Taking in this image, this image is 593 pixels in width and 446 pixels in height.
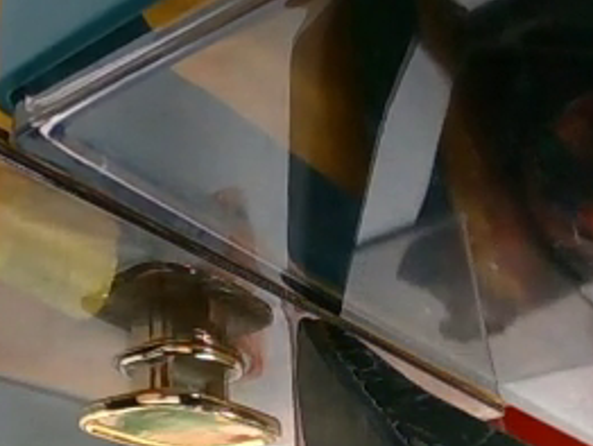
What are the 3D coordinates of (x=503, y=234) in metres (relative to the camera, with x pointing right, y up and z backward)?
(0.028, -0.002, -0.126)

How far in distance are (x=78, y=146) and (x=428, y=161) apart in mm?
41

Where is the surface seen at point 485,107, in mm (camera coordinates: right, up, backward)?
(20, 12, -98)

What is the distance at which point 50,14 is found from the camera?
8.9cm

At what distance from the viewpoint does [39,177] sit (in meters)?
0.103

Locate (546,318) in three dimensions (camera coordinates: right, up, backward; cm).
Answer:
(4.1, -1.6, -15.4)

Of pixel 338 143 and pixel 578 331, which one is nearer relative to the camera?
pixel 338 143

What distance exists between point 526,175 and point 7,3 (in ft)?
0.210

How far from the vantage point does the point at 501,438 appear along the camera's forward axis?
3.73 inches

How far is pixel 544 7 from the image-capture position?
0.084 metres

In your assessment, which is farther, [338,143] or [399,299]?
[399,299]

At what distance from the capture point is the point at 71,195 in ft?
0.351

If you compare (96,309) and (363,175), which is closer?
(363,175)

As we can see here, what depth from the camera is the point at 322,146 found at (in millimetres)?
103

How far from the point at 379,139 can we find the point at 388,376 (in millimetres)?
30

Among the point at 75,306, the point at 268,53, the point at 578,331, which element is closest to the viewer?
the point at 268,53

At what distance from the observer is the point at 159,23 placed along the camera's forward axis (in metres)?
0.083

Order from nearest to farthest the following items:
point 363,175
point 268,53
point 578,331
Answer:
point 268,53 < point 363,175 < point 578,331

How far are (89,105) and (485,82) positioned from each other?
41 mm

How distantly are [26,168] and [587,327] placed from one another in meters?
0.102

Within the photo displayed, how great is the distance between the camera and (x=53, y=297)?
0.138 metres

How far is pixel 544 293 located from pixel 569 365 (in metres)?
0.040

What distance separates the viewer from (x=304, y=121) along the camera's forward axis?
9.8 centimetres
